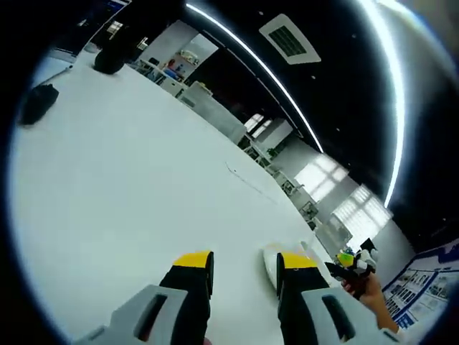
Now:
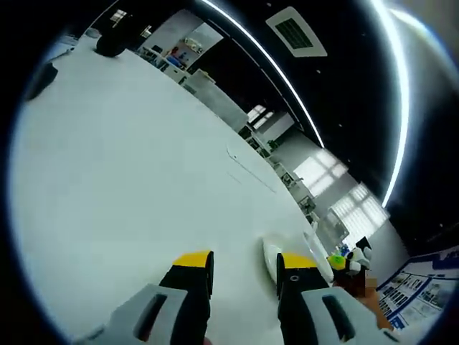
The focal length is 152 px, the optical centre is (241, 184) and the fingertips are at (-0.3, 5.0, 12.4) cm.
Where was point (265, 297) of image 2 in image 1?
[266, 302]
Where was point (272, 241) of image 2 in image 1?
[271, 250]
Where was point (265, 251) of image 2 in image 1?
[265, 260]
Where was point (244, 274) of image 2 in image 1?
[245, 281]
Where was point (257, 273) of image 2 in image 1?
[258, 280]
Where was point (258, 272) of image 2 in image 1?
[259, 279]
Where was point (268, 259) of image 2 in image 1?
[269, 268]
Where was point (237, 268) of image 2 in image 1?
[239, 276]
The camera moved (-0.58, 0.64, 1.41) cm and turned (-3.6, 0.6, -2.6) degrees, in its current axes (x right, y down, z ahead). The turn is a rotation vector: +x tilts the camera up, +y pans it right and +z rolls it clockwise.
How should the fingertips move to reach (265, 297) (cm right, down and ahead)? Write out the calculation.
Match in image 1: (266, 302)
Lens distortion: too large to triangulate
Estimated depth ~ 15.4 cm
Right of the camera ~ 3.1 cm
Down from the camera ~ 14.6 cm
From the fingertips = (right, down, depth) - fingertips = (3.1, 14.6, 15.4) - (-0.3, 5.0, 12.4) = (3.4, 9.6, 3.0) cm
Between the fingers? no
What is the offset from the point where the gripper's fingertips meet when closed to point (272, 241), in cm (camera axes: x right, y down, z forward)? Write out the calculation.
Match in image 1: (271, 250)
Lens distortion: small
Corrected for the turn = (271, 250) rotated by (3.6, -0.6, 2.6) degrees = (266, 240)
Disparity in x = 266 - 272 = -6 px, too small to triangulate
Estimated depth ~ 25.9 cm
Right of the camera ~ 5.6 cm
Down from the camera ~ 10.4 cm
From the fingertips = (right, down, depth) - fingertips = (5.6, 10.4, 25.9) - (-0.3, 5.0, 12.4) = (5.9, 5.4, 13.5) cm
Between the fingers? no
